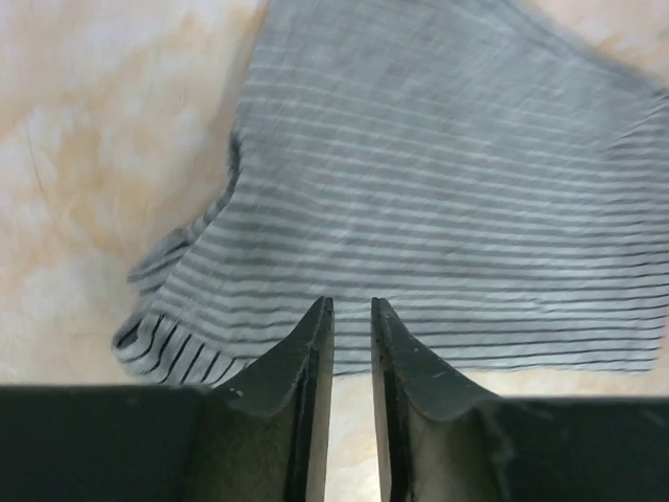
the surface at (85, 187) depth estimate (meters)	0.16
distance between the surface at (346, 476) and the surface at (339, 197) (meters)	0.13
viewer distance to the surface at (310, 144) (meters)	0.18
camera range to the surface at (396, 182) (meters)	0.20
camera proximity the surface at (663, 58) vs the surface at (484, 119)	surface at (484, 119)
